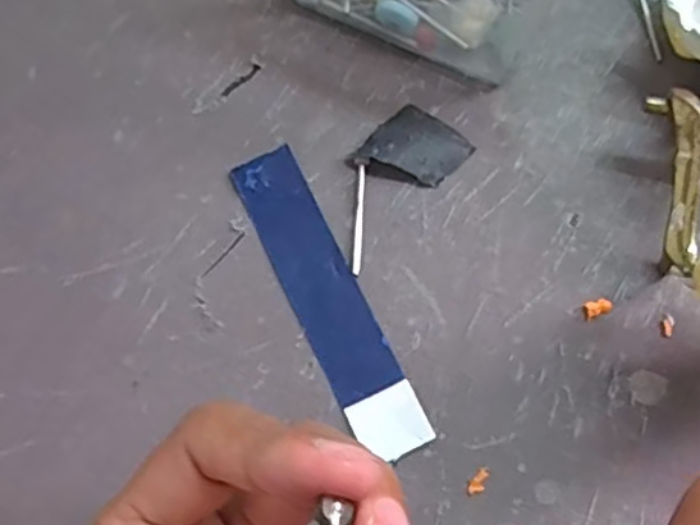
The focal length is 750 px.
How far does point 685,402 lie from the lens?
0.217m

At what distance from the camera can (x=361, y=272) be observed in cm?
23.3

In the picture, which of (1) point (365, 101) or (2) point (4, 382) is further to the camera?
(1) point (365, 101)

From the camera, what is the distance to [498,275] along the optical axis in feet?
0.759

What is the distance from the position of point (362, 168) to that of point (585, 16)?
0.098 meters

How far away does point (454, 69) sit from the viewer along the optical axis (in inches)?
10.02

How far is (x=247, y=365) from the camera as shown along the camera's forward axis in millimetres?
225

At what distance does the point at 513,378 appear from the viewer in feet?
0.726

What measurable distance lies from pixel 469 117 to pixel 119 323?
0.129 meters

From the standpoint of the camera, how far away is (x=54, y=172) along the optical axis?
0.811 ft

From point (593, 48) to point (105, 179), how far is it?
0.169 m

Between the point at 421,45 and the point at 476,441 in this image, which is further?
the point at 421,45

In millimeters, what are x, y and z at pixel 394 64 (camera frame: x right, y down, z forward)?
(15, -67, 256)

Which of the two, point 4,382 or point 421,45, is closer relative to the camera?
point 4,382

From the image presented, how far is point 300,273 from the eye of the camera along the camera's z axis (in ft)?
0.764

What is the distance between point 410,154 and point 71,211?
0.356 feet

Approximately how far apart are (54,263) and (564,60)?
0.588 ft

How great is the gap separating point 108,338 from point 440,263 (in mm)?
103

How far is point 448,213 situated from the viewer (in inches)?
9.40

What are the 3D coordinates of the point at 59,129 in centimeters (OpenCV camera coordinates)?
(-9.5, -4.3, 25.2)

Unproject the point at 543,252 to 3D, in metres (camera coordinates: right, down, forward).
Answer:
(0.061, -0.003, 0.233)
